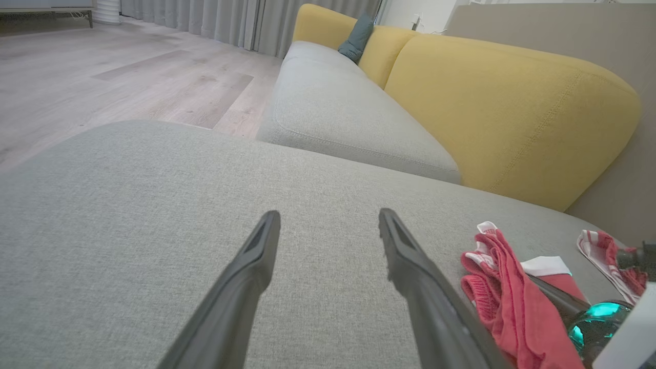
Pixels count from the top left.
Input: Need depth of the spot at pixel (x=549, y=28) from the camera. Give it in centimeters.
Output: Roughly 89.6 cm from the viewpoint.
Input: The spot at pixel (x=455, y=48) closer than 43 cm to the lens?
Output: No.
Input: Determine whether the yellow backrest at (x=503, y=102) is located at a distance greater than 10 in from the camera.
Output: Yes.
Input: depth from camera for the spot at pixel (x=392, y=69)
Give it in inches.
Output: That's 58.0 in.
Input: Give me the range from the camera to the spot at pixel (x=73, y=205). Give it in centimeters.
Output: The camera is 20.6 cm from the spot at pixel (x=73, y=205).
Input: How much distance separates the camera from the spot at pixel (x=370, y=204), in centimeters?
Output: The depth is 31.8 cm.
